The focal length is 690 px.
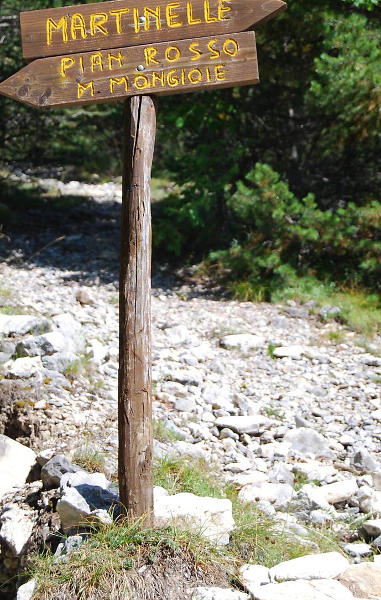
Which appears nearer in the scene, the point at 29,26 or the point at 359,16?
the point at 29,26

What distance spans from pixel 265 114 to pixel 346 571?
22.8ft

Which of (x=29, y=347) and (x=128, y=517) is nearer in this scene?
(x=128, y=517)

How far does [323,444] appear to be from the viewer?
5.29 metres

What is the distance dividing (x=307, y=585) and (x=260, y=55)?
6766mm

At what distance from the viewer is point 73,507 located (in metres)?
3.64

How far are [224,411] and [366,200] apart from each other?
420 cm

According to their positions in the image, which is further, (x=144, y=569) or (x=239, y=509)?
(x=239, y=509)

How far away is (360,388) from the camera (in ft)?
20.6

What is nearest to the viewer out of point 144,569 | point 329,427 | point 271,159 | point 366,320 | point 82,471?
point 144,569

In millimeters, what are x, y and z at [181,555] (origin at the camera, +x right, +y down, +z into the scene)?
(-44, 1262, 3439)

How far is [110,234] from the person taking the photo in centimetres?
1022

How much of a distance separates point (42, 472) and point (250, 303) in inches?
171

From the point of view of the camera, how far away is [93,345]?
244 inches

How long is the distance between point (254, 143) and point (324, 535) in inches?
243

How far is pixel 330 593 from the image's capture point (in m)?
3.32

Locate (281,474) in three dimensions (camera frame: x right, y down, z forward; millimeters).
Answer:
(635, 1217, 4850)

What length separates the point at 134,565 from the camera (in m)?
3.34

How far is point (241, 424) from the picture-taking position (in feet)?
17.7

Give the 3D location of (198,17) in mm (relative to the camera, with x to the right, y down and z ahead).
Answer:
(41, -1483, 3599)

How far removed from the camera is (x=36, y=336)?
595 centimetres

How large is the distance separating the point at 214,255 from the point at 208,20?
513cm

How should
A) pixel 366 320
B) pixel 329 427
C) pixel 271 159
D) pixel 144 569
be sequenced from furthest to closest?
pixel 271 159, pixel 366 320, pixel 329 427, pixel 144 569
